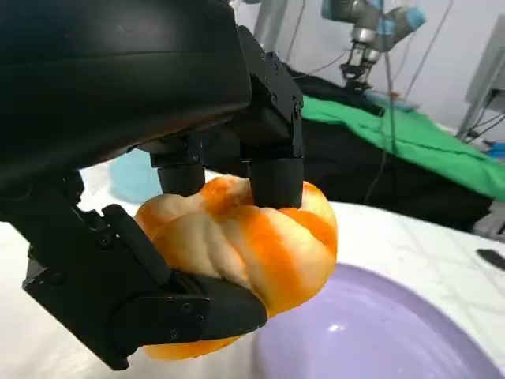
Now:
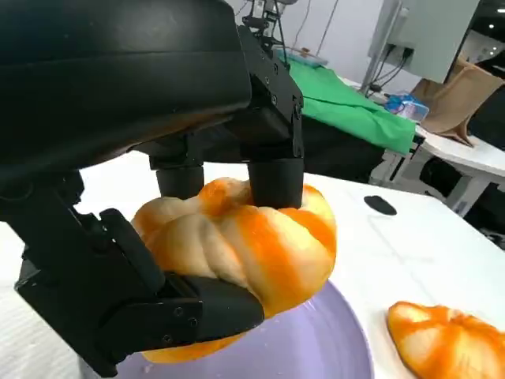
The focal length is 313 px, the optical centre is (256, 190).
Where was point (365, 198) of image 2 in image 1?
[477, 251]
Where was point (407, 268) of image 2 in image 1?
out of view
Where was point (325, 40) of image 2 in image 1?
[415, 85]
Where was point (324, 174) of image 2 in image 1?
[421, 220]
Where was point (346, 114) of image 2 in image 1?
[449, 160]
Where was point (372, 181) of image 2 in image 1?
[475, 232]
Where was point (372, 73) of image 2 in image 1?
[471, 119]
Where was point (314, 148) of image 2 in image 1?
[412, 192]
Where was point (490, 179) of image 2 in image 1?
out of view
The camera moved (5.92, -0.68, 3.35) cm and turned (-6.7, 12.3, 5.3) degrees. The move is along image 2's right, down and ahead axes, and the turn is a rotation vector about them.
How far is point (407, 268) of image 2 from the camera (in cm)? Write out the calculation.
Match in image 1: out of view, so can't triangulate
Estimated depth ≈ 38.4 cm
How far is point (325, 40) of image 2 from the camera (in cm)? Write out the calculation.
Match in image 1: (415, 85)
Lens distortion: small
With the camera's turn undone = (415, 85) rotated by (6.7, -12.3, -5.3) degrees = (332, 41)
Parallax in x = 332 - 325 = 7 px, too small to triangulate
Estimated depth ≈ 191.0 cm
